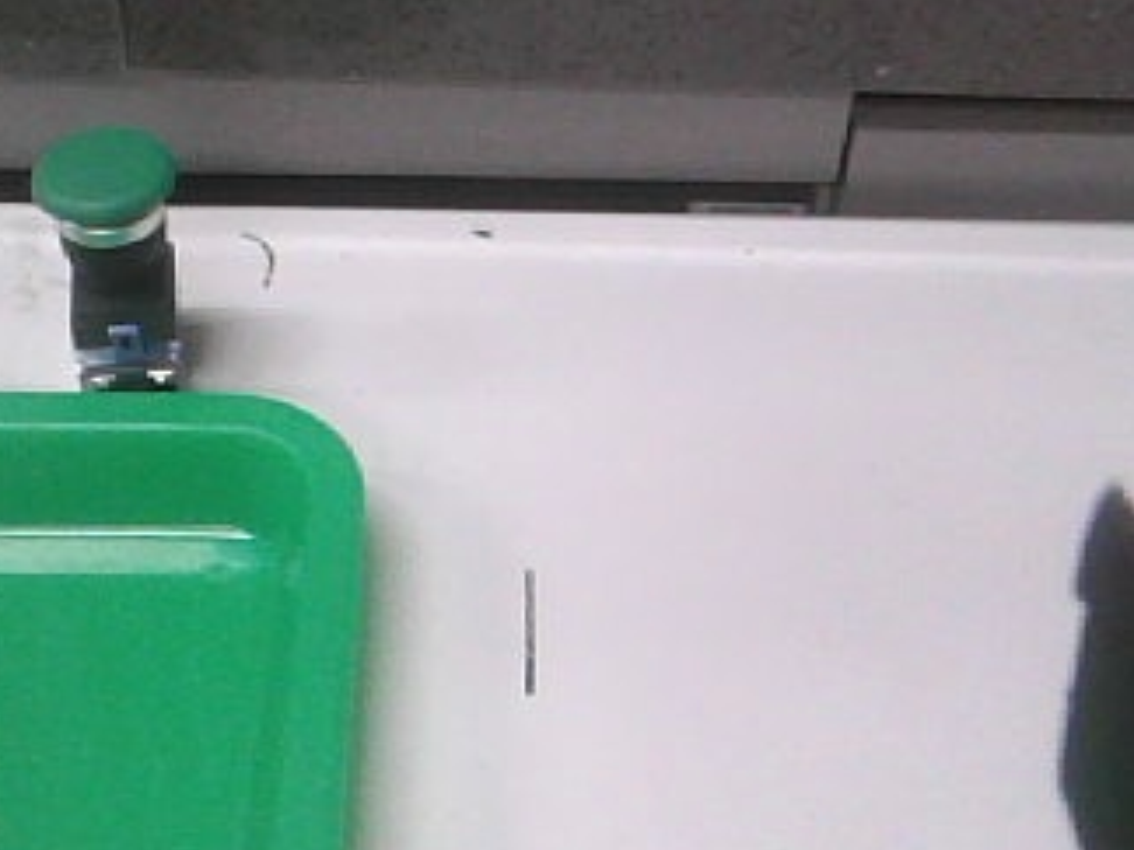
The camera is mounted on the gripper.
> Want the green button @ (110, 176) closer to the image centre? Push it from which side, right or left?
left
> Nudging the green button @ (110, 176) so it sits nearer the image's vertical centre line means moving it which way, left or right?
right
